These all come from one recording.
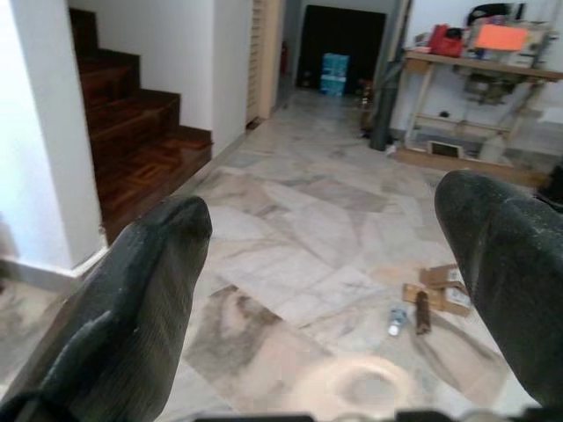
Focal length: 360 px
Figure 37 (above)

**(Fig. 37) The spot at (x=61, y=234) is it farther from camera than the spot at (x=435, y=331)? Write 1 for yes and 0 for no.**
0

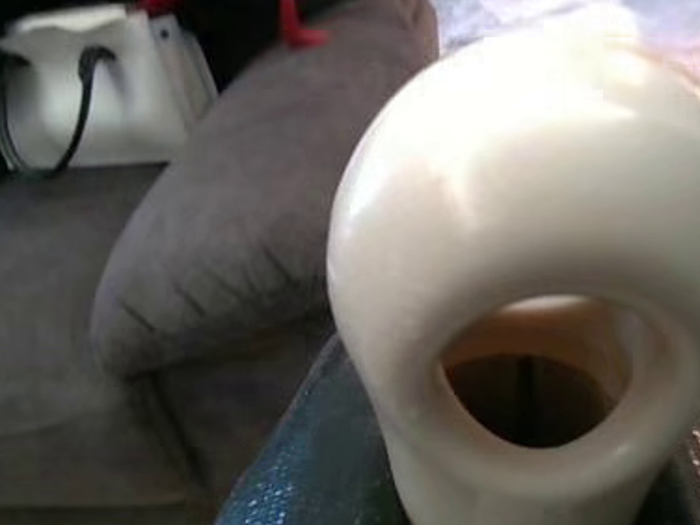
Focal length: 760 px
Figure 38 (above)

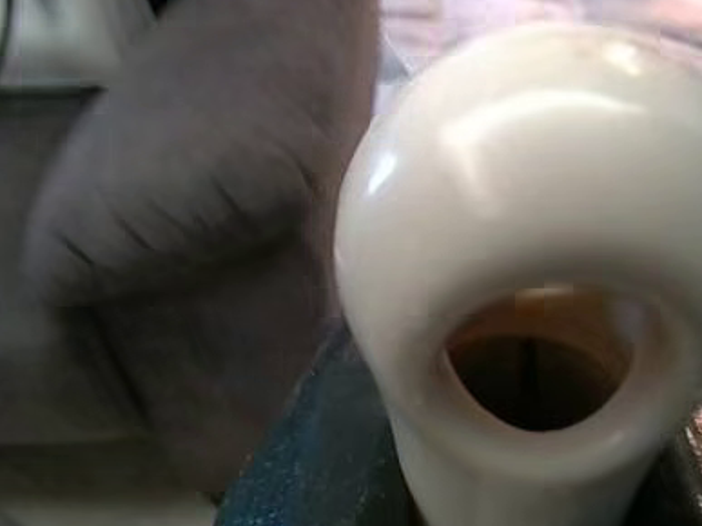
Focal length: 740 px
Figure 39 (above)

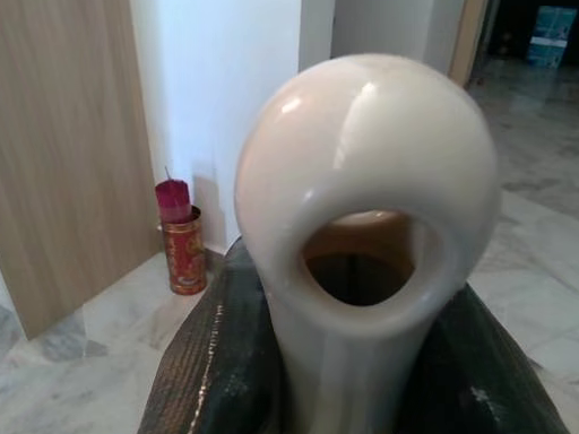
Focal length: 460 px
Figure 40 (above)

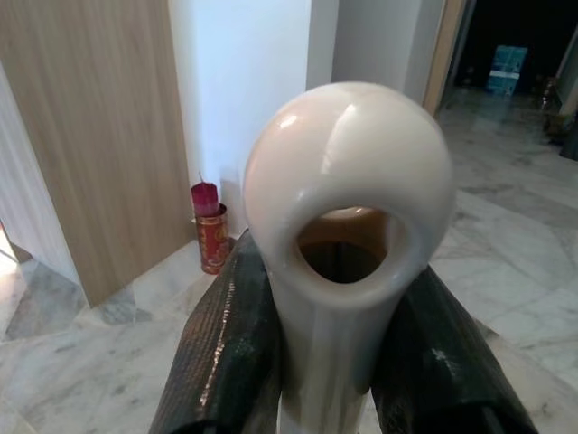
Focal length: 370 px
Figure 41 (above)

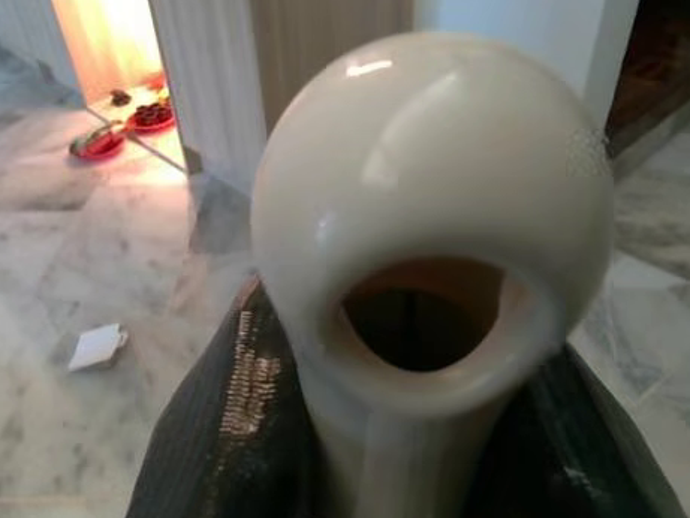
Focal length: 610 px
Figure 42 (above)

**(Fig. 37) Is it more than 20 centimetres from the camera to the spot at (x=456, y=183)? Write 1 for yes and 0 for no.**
0

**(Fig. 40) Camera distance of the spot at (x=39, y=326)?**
107.9 centimetres.

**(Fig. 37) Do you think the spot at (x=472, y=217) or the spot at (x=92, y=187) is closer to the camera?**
The spot at (x=472, y=217).

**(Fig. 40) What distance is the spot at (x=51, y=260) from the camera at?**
106.0 centimetres.

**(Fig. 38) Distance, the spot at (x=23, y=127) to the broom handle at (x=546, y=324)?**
105.3 centimetres.

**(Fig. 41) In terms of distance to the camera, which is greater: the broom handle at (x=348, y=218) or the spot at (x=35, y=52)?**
The spot at (x=35, y=52).

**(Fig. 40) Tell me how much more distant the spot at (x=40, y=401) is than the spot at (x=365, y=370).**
87.8 centimetres.

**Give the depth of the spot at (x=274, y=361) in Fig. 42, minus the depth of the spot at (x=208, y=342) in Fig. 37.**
-95.0 centimetres.

